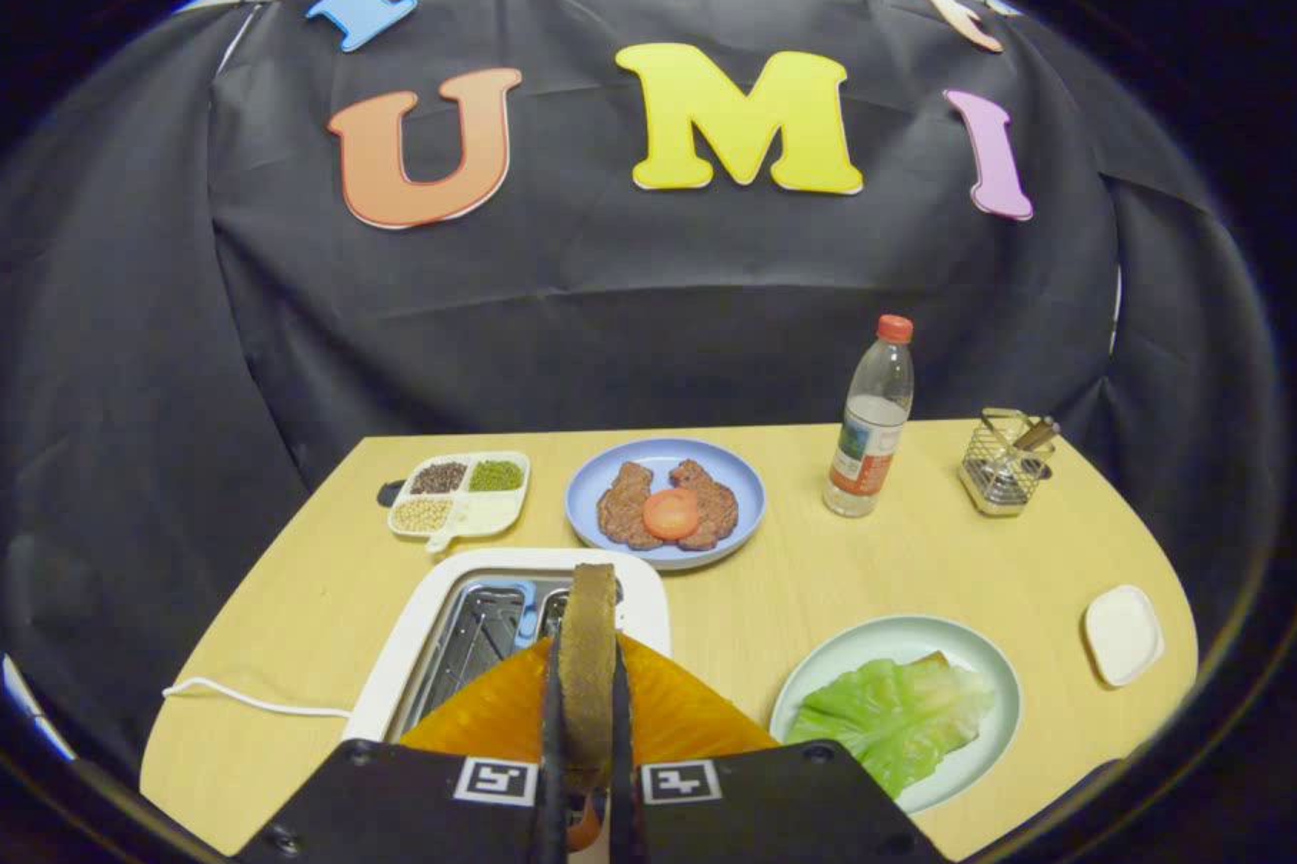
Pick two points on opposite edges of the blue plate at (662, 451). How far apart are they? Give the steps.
Actual size ≈ 20.9 cm
Opposite edges: (566, 504), (764, 504)
Apparent size = 764 − 566 = 198 px
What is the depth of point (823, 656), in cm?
27.0
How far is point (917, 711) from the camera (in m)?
0.189
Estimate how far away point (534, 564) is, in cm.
21.5
